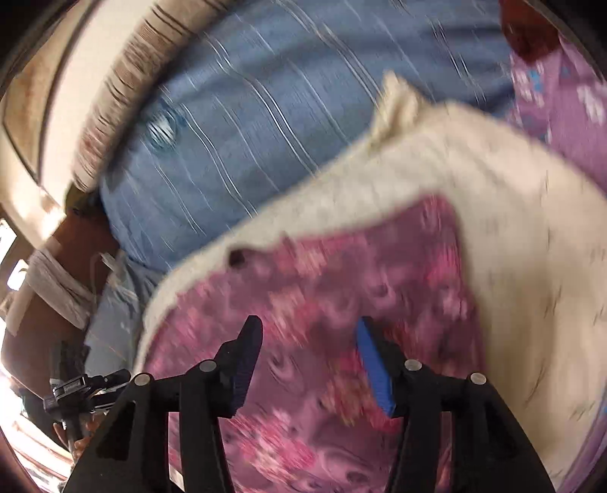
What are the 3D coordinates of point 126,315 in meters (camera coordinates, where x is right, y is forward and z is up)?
(-0.555, 0.549, -0.171)

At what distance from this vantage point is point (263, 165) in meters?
0.392

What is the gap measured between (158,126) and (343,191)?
18.06 inches

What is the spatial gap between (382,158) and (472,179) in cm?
13.3

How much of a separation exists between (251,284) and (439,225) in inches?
7.22

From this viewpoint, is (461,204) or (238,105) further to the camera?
(238,105)

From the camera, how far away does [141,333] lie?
525 millimetres

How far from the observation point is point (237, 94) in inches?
12.76

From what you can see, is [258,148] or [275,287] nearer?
[275,287]

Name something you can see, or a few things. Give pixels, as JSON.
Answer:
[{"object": "pillow", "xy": [512, 246]}]

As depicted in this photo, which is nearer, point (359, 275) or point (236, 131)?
point (359, 275)

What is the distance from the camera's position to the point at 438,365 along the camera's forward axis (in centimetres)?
9.7

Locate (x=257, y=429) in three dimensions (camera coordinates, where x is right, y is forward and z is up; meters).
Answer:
(-0.035, 0.130, -0.120)

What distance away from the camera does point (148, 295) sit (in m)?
0.611

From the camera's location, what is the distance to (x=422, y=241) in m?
0.152

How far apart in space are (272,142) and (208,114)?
0.505 feet

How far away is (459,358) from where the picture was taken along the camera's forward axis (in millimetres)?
93

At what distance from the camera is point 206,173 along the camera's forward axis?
0.433 meters
